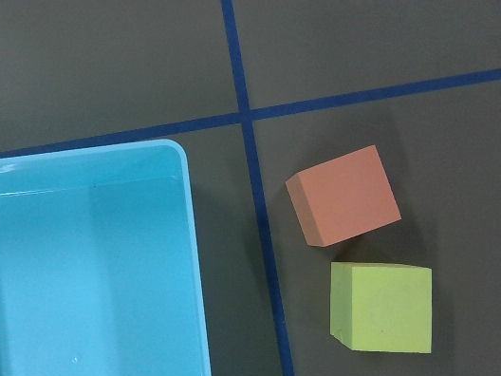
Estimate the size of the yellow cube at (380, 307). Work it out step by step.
Actual size ≈ 8.1 cm
Edges: (329, 306), (431, 309)
Size in pixels = √((431 - 329)² + (309 - 306)²) = 102 px
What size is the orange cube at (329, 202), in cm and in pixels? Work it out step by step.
Actual size ≈ 7.5 cm
Edges: (297, 215), (388, 181)
Size in pixels = √((388 - 297)² + (215 - 181)²) = 97 px
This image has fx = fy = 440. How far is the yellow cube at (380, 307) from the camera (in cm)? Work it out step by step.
Depth = focal length × actual size / size in pixels = 440 × 8.1 / 102 = 34.9 cm
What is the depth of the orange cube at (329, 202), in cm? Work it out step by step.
Depth = focal length × actual size / size in pixels = 440 × 7.5 / 97 = 34.0 cm
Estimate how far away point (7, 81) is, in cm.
39.8
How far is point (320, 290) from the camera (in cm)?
39.0
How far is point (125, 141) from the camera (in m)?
0.396
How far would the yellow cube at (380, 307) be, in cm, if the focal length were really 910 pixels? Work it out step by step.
Depth = focal length × actual size / size in pixels = 910 × 8.1 / 102 = 72.3 cm
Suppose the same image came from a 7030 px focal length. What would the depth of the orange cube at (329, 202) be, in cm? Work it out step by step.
Depth = focal length × actual size / size in pixels = 7030 × 7.5 / 97 = 543.6 cm
